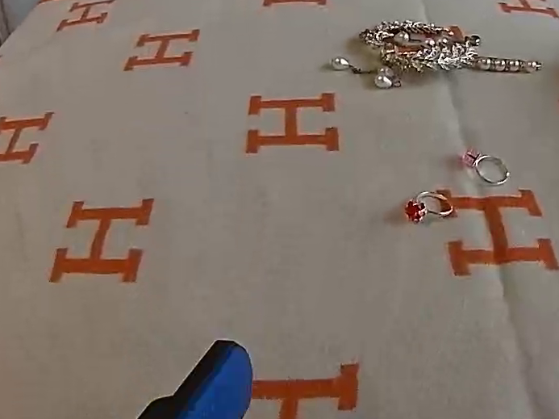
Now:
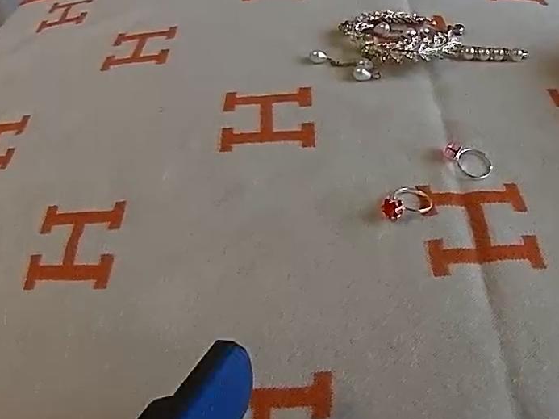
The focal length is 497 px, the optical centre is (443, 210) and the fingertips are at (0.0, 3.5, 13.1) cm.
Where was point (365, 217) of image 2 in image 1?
[389, 219]
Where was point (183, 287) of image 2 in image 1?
[211, 282]
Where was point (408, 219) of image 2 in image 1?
[429, 221]
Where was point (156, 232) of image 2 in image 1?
[184, 229]
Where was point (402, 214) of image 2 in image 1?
[424, 216]
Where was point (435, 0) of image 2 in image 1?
[452, 11]
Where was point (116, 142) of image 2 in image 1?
[142, 141]
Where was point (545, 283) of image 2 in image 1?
[558, 284]
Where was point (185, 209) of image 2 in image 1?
[212, 207]
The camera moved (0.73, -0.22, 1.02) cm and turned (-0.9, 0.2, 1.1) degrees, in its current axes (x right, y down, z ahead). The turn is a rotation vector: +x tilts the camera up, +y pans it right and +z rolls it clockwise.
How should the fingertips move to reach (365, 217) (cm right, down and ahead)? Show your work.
Same point in image 1: (389, 219)
Lens distortion: small
Corrected for the turn = (389, 219) rotated by (0.9, -0.2, -1.1) degrees = (387, 212)
Parallax in x = 387 − 365 = 22 px
Pixels from centre = 387 − 443 = -56 px
Depth = (focal length × move right − pixels from centre × move ahead) ÷ parallax = (497 × 0.73 − (-56) × 1.02) ÷ 22 = (362.81 − (-57.12)) ÷ 22 = 419.93 ÷ 22 = 19.1 cm
Right of the camera = (x − centre x) × depth ÷ focal length = (365 − 443) × 19.1 ÷ 497 = -3.0 cm
Down from the camera = (y − centre y) × depth ÷ focal length = (217 − 210) × 19.1 ÷ 497 = 0.3 cm
Offset = (right, down, depth) − fingertips = (-3.0, 0.3, 19.1) − (0.0, 3.5, 13.1) = (-3.0, -3.2, 6.0) cm
If I closed now, would that point be between the fingertips? no
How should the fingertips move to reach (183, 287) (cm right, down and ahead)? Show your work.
Same point in image 1: (211, 282)
Lens distortion: too large to triangulate
Depth ≈ 16.5 cm
Right of the camera ≈ -9.6 cm
Down from the camera ≈ 2.8 cm
Offset = (right, down, depth) − fingertips = (-9.6, 2.8, 16.5) − (0.0, 3.5, 13.1) = (-9.6, -0.7, 3.4) cm
If I closed now, would that point be between the fingertips? no
